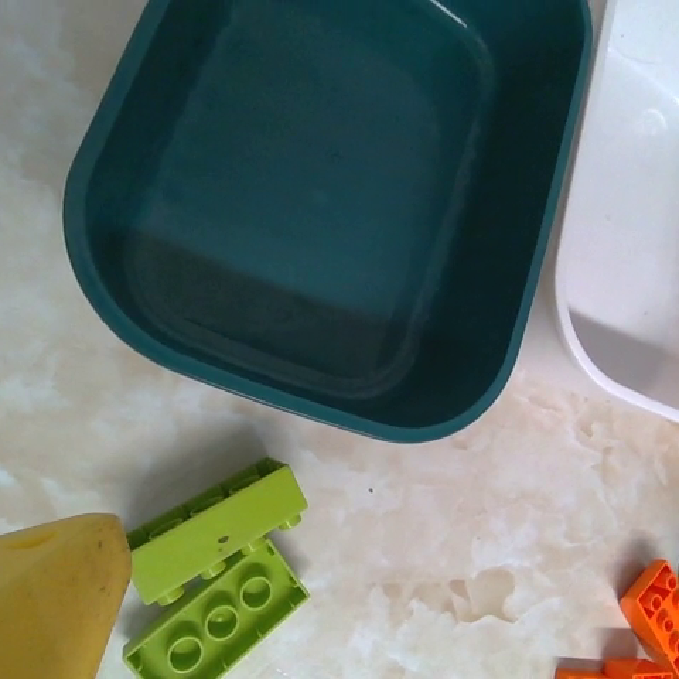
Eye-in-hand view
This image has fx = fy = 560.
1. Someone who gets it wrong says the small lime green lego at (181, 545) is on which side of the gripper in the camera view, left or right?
right
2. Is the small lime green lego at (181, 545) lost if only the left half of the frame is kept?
no
